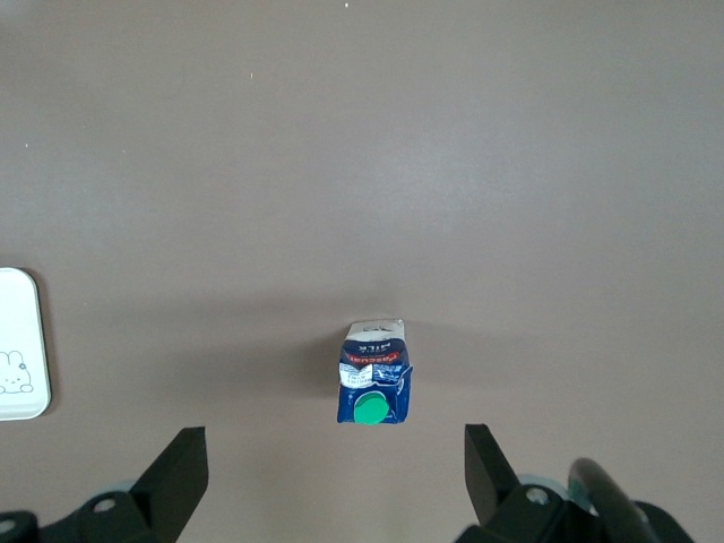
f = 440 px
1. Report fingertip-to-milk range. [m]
0.268m
